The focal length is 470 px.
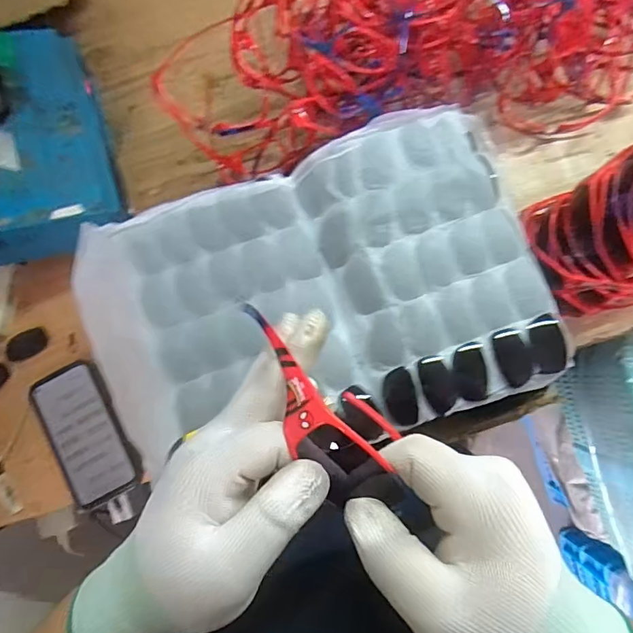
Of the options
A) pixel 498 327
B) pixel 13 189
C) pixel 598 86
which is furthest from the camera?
pixel 598 86

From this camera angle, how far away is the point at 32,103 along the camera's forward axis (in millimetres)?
530

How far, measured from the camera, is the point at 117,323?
45.5 centimetres

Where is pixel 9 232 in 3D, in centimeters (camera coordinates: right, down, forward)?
(-30.7, -8.3, 47.8)

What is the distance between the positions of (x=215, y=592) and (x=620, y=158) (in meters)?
0.536

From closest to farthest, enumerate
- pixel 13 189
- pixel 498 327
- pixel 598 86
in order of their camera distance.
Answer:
1. pixel 498 327
2. pixel 13 189
3. pixel 598 86

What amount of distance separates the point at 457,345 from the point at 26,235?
44.9 centimetres

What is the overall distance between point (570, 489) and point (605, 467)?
0.296 m

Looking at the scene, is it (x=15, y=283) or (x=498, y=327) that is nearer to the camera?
(x=498, y=327)

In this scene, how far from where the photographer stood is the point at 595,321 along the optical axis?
559mm

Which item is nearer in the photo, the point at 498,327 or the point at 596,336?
the point at 498,327

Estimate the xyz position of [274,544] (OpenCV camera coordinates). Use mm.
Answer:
(-18, 98, 199)

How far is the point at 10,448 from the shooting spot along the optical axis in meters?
0.563

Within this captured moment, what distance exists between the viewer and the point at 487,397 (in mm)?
442

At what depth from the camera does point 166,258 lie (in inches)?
18.73

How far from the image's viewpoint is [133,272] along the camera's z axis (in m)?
0.467

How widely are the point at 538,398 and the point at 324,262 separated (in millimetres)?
277

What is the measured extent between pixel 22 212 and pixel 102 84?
0.761 feet

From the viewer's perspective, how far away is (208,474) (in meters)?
0.210

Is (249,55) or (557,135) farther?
(557,135)

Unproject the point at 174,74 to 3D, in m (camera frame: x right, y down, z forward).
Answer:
(-0.189, -0.322, 0.636)

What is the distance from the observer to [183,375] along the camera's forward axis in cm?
45.7

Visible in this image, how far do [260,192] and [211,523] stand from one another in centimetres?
35.1
